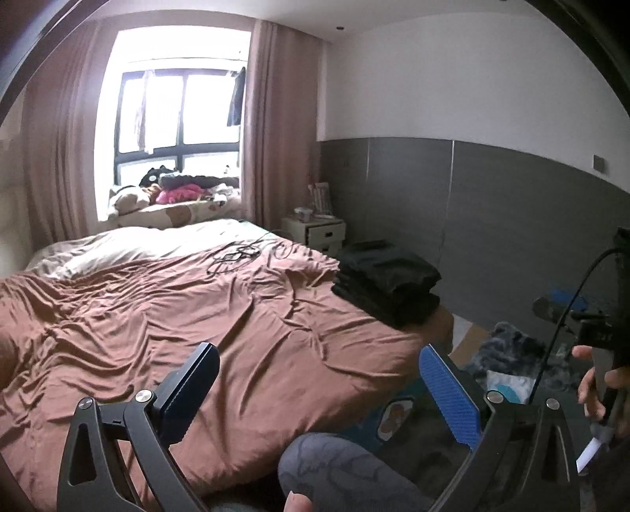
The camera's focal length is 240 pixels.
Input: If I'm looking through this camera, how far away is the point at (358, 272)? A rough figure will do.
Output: 74cm
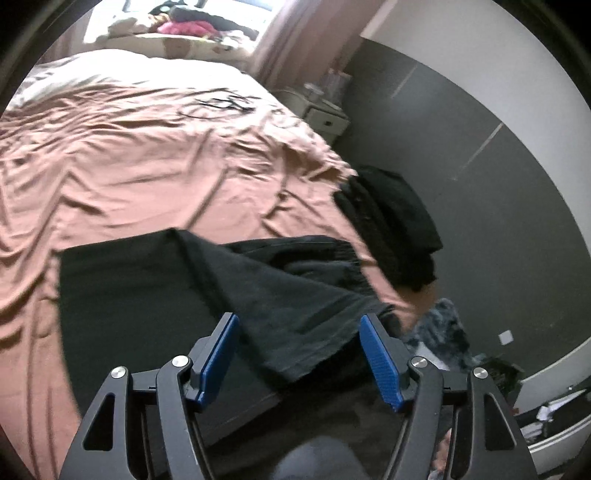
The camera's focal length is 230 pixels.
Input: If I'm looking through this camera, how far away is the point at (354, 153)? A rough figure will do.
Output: 154cm
